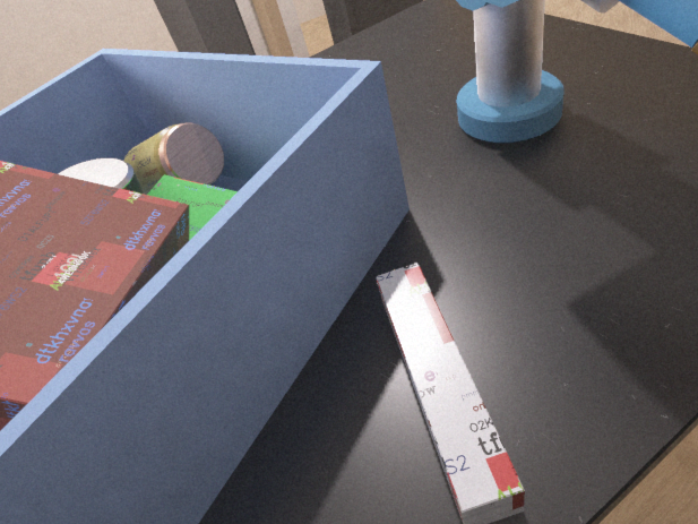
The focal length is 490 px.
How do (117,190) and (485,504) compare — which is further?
(117,190)

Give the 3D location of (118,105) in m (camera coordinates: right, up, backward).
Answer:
(-0.297, 0.202, -0.632)

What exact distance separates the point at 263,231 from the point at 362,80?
156 millimetres

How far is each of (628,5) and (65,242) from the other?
0.415 meters

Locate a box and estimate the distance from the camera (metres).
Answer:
(450,403), 0.332 metres

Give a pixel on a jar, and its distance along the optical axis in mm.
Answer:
(178,156), 537 mm

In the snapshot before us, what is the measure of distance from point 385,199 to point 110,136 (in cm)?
39.0

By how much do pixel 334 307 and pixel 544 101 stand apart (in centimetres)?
34.5

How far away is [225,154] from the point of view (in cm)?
61.9

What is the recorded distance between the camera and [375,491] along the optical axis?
1.127 ft

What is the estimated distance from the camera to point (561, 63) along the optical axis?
2.174ft

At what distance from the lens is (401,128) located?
0.645 m

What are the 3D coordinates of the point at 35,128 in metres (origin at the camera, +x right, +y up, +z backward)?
(-0.355, 0.152, -0.559)

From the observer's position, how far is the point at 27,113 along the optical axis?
1.801 feet

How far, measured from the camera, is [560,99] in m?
0.552

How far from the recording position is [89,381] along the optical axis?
25.6 centimetres

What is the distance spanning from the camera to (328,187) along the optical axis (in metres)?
0.392
